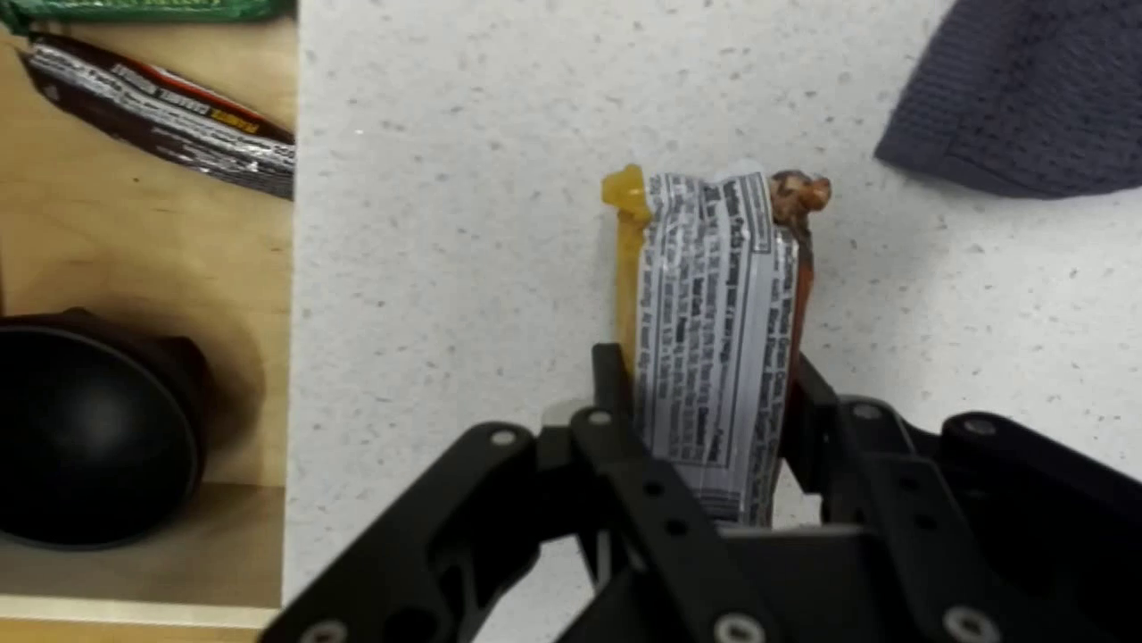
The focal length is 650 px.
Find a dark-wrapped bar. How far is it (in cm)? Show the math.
Pixel: (169, 121)
Endpoints: (145, 151), (179, 76)
Size in the image = sqrt((179 - 145)**2 + (151 - 76)**2) = 82 px
Physical size ~ 3.7 cm
Distance from the camera = focal length * physical size / size in the image = 650 * 3.7 / 82 = 29.3 cm
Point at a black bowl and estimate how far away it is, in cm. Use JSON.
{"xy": [89, 429], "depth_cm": 34.2}
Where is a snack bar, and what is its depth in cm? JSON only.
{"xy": [714, 287], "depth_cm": 13.8}
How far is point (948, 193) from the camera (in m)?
0.201
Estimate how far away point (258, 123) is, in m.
0.294
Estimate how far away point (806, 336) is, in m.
0.213
